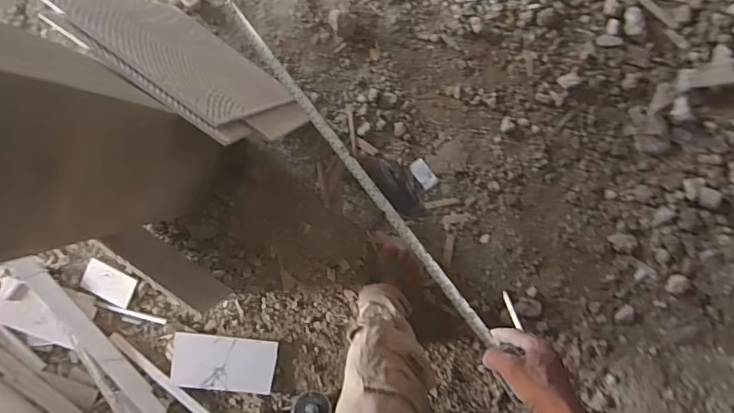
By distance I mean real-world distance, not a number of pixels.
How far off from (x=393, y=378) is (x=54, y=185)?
19.91 inches

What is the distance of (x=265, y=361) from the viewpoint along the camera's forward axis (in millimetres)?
1198

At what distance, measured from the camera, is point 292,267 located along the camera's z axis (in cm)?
118.6

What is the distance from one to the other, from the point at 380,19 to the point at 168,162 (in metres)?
0.645

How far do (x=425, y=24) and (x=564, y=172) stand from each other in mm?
514

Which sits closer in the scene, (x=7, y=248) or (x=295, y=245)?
(x=7, y=248)

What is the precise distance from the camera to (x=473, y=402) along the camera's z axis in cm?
124.3

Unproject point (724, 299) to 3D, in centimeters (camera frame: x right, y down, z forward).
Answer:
(91.2, 23.5, 123.2)

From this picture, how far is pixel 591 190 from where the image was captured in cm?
121.2

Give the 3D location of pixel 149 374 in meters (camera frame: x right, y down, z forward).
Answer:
(-0.543, 0.416, 1.199)

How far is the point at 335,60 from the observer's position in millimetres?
1163

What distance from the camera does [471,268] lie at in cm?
120.1

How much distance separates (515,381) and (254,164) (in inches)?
30.38

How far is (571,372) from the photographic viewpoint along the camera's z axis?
1238mm

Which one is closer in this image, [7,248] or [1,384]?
[7,248]

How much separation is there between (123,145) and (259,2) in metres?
0.642

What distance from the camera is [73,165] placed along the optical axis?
0.565 metres

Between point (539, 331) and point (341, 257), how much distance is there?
53.6cm

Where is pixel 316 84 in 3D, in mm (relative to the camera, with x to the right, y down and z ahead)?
(-127, -305, 1160)

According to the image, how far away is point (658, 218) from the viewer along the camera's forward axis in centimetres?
122.3
